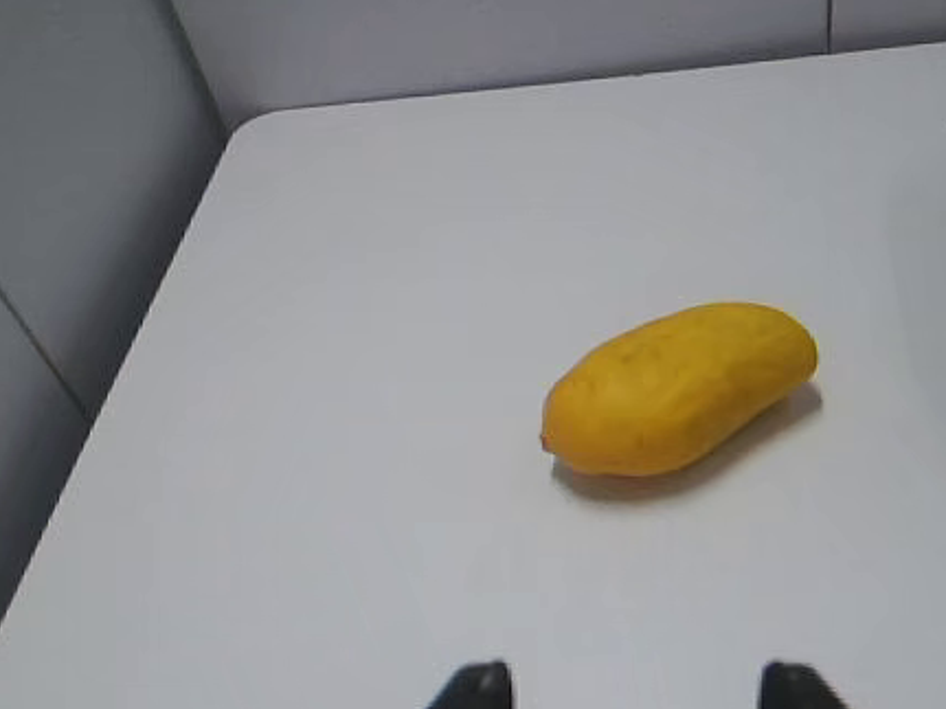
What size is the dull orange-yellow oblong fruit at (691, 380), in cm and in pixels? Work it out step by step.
True span ≈ 12.6 cm
Edge pixels: (551, 451), (800, 326)
Apparent span = sqrt((800 - 551)^2 + (451 - 326)^2) = 279 px
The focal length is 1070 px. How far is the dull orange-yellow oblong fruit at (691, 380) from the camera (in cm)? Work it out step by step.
Distance from the camera = focal length * true span / apparent span = 1070 * 12.6 / 279 = 48.3 cm
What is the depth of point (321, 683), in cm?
41.7
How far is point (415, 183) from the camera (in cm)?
66.6
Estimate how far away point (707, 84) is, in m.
0.73
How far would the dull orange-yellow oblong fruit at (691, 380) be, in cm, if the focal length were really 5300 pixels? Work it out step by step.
Distance from the camera = focal length * true span / apparent span = 5300 * 12.6 / 279 = 239.4 cm
